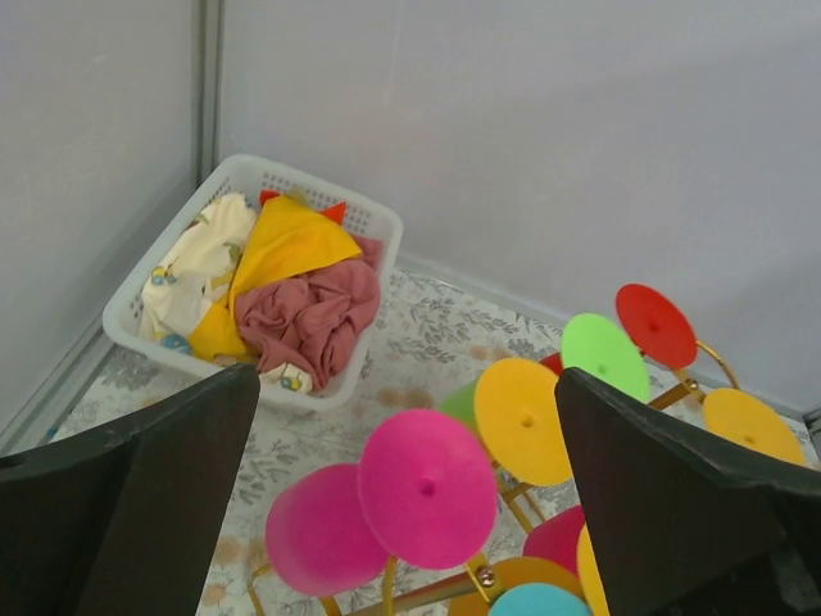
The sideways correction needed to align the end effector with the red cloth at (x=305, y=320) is 11.6 cm left.
